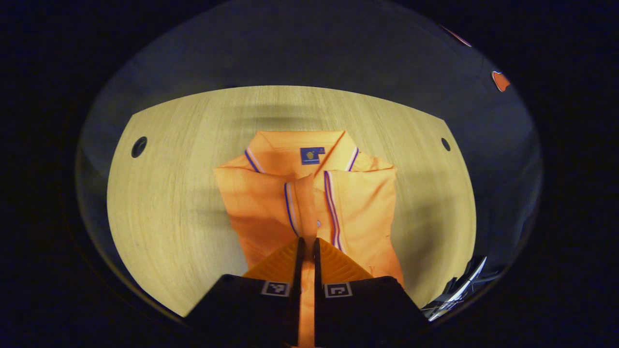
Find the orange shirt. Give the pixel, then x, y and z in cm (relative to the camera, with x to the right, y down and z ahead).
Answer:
(270,202), at (-5.4, 4.0, 20.4)

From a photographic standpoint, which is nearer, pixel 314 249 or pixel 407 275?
pixel 314 249

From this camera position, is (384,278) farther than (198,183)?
No

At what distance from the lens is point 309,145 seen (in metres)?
0.247

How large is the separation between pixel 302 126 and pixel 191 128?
0.729ft

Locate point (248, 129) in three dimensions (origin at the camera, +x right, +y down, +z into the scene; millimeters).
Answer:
(-108, -95, 244)

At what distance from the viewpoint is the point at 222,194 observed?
0.198 m

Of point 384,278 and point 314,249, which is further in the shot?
point 314,249

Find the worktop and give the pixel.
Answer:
(169, 193)

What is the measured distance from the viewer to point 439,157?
326 millimetres

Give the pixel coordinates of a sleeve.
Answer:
(302,212)

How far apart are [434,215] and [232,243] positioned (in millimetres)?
399

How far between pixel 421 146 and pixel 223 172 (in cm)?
44.2

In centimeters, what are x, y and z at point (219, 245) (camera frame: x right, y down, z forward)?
(-12.8, 11.0, 17.2)

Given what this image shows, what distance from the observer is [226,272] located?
0.521ft

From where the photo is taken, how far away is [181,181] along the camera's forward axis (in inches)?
7.45

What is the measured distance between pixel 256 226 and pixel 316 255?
107 mm

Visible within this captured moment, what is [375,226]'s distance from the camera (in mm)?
215

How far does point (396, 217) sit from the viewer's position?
0.776ft

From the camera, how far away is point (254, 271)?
3.31 inches
